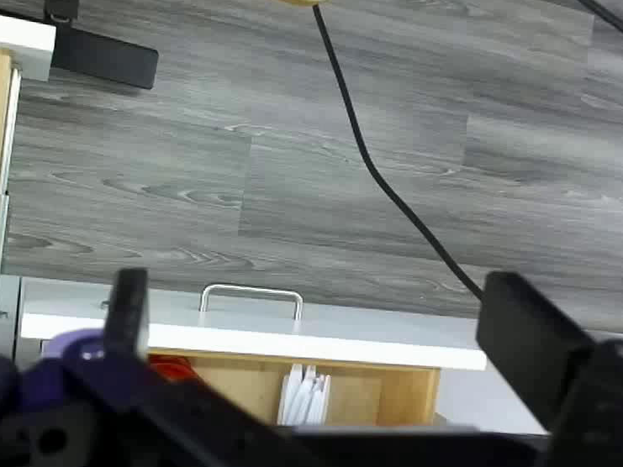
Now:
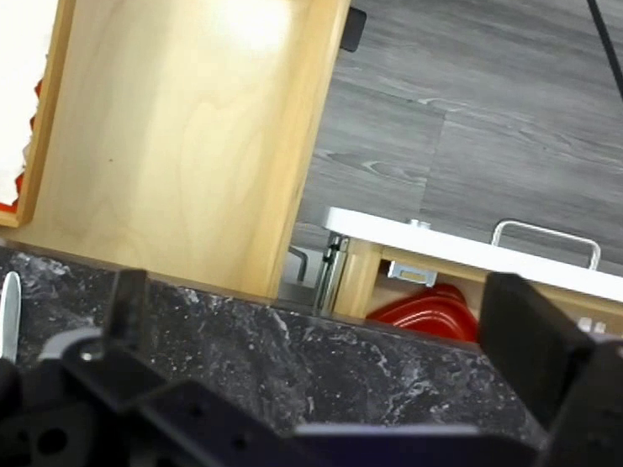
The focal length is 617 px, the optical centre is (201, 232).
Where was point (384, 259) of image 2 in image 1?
hidden
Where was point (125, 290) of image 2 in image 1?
on the gripper
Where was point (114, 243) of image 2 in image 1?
out of view
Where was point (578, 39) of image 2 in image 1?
[364, 58]
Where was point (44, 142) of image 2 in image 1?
out of view
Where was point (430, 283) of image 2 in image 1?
hidden
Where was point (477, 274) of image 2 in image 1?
[170, 351]
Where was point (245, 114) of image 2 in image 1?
out of view
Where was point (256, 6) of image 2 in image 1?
out of view
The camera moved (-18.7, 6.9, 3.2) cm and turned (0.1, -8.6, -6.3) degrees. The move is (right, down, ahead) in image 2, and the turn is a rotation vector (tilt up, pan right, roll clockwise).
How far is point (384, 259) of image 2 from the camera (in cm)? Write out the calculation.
In image 1: hidden, so can't triangulate
Depth ~ 51.9 cm
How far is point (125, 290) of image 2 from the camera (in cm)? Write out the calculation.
In image 1: it moves with the camera, so can't triangulate
Depth ~ 14.4 cm
